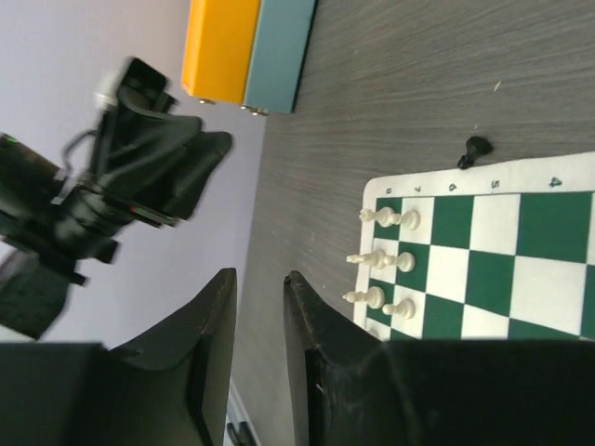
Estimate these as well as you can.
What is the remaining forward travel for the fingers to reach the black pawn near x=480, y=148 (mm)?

128 mm

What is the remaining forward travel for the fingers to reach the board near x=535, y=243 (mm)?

56 mm

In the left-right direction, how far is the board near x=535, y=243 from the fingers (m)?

Right 0.157 m

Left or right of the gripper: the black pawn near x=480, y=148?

Right

